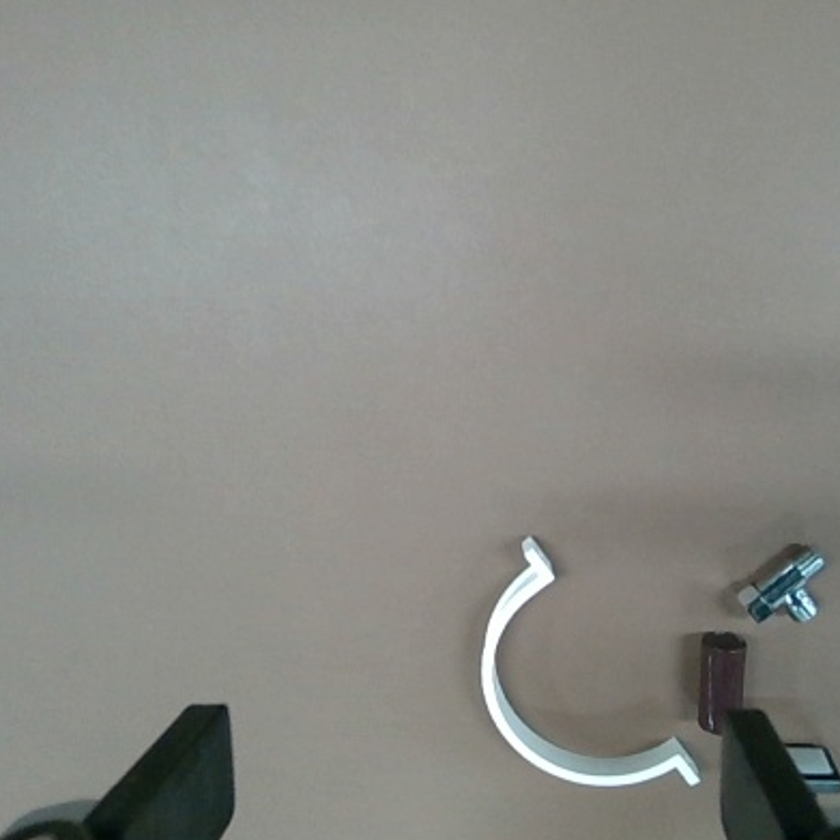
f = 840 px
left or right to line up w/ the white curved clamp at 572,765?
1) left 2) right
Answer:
2)
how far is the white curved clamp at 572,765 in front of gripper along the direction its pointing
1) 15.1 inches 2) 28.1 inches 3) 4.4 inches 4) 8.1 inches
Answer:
1)
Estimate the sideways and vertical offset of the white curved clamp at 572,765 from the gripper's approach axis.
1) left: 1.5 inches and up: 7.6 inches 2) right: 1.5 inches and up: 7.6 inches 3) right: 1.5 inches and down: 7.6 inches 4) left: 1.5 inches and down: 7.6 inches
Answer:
3)
